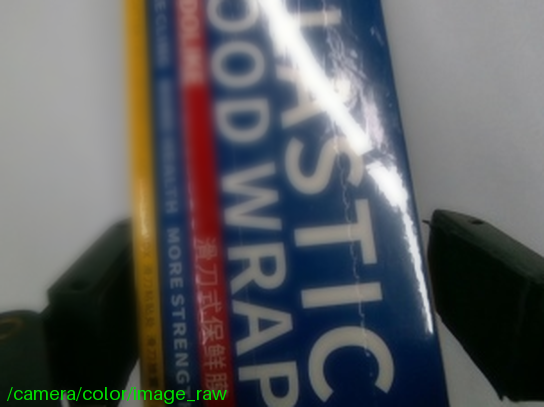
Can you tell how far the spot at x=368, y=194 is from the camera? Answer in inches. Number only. 2.5
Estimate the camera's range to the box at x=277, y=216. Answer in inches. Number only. 2.5
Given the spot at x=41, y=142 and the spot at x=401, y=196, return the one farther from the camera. spot at x=41, y=142
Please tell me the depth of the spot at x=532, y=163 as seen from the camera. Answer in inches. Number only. 5.3
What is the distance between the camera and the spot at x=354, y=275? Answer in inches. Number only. 2.5
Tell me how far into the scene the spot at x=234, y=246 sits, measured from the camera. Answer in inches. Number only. 2.5
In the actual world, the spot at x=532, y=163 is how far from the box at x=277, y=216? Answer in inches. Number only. 4.5
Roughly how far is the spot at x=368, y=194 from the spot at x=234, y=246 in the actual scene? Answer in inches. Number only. 0.9
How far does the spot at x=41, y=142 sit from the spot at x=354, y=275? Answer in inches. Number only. 4.9
